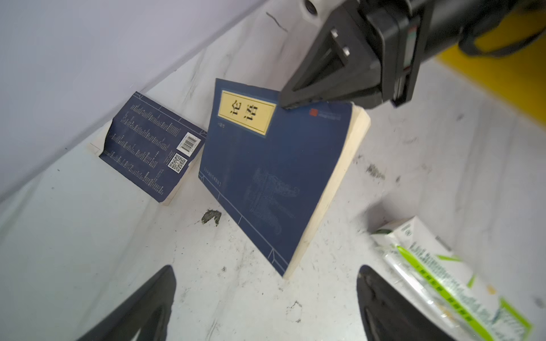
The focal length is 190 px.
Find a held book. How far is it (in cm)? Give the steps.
Position in the image: (274, 177)
Edge pixels: (264, 256), (291, 109)
Size in the image = sqrt((291 - 264)^2 + (256 - 109)^2) = 149 px
Physical size: about 12.2 cm
Distance from the camera = focal length * physical size / size in the image = 190 * 12.2 / 149 = 15.6 cm
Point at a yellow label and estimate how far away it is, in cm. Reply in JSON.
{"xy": [246, 114], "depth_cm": 20.5}
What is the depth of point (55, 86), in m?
0.318
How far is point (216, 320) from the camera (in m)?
0.261
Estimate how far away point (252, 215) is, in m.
0.181
